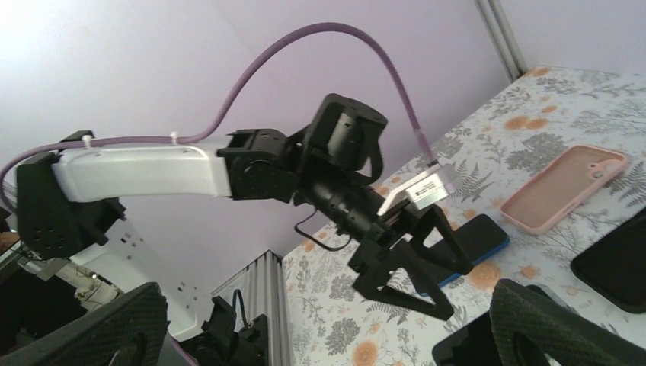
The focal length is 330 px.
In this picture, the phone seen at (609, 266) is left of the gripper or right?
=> My answer: right.
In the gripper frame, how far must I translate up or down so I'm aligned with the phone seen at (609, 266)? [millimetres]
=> Move 149 millimetres down.
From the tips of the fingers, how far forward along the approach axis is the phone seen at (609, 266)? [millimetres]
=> About 205 millimetres, forward only.
